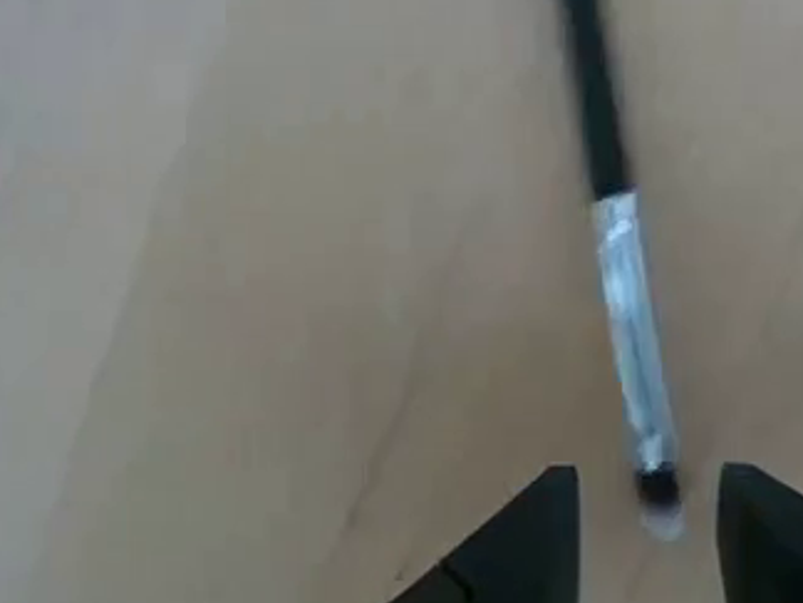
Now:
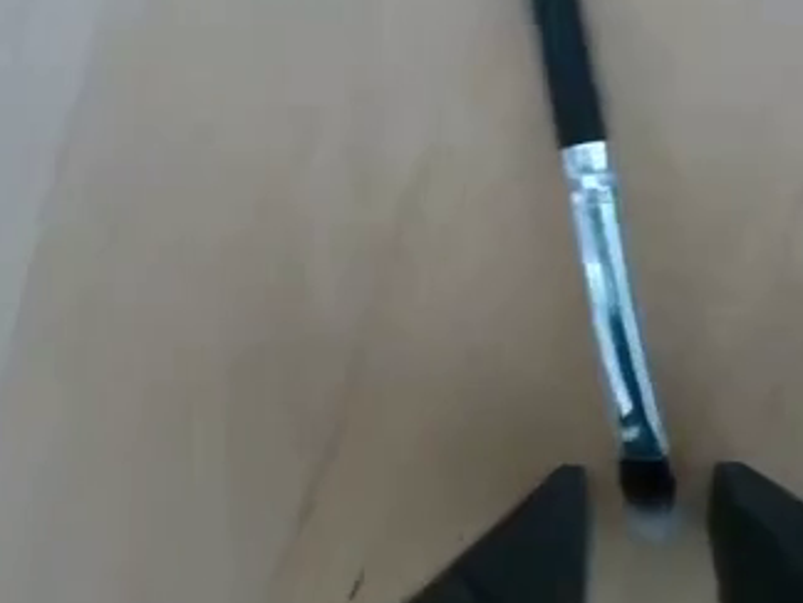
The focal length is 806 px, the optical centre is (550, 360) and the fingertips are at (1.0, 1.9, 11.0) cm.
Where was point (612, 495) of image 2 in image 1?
[626, 498]
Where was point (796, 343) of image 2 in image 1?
[793, 370]
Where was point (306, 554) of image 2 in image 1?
[351, 557]
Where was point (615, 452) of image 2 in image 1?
[631, 462]
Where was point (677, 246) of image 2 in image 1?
[693, 282]
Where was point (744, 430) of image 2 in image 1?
[745, 444]
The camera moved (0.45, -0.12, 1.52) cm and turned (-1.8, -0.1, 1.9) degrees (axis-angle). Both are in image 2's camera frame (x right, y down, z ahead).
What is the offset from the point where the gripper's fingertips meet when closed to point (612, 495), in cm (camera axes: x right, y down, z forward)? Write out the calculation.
Same point in image 1: (626, 498)
Lens distortion: small
With the camera's turn undone = (626, 498) rotated by (1.8, 0.1, -1.9) degrees = (631, 469)
Shift in y = 469 - 495 = -26 px
Pixels from centre = 469 - 360 = 109 px
Depth = (focal length × move down - pixels from centre × move ahead) / shift = (806 × (-0.12) - 109 × 1.52) / (-26) = (-96.72 - 165.68) / (-26) = -262.4 / (-26) = 10.1 cm
Right of the camera = (x - centre x) × depth / focal length = (612 - 550) × 10.1 / 806 = 0.8 cm
Down from the camera = (y - centre y) × depth / focal length = (495 - 360) × 10.1 / 806 = 1.7 cm
From the fingertips = (right, down, depth) - fingertips = (0.8, 1.7, 10.1) - (1.0, 1.9, 11.0) = (-0.2, -0.2, -0.9) cm
If I closed now, would that point be between the fingertips? yes
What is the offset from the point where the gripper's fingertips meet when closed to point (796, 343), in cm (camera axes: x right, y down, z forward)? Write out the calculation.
Same point in image 1: (793, 370)
Lens distortion: small
With the camera's turn undone = (793, 370) rotated by (1.8, 0.1, -1.9) degrees = (794, 337)
Shift in y = 337 - 343 = -6 px, too small to triangulate
Depth ≈ 10.2 cm
Right of the camera = (x - centre x) × depth / focal length = (796 - 550) × 10.2 / 806 = 3.1 cm
Down from the camera = (y - centre y) × depth / focal length = (343 - 360) × 10.2 / 806 = -0.2 cm
From the fingertips = (right, down, depth) - fingertips = (3.1, -0.2, 10.2) - (1.0, 1.9, 11.0) = (2.1, -2.1, -0.8) cm
If I closed now, would that point be between the fingertips? no
